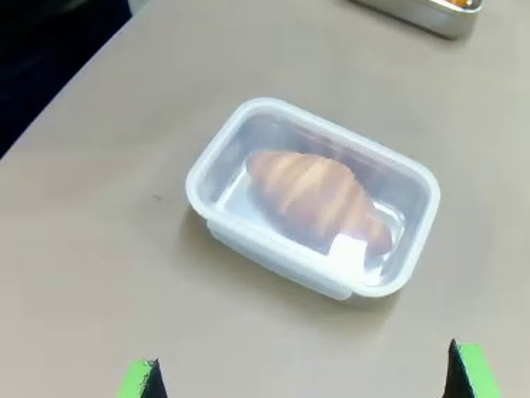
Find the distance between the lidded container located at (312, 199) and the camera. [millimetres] Maybe 474 millimetres.
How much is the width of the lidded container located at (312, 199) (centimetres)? Around 20.4 centimetres, I'd say.
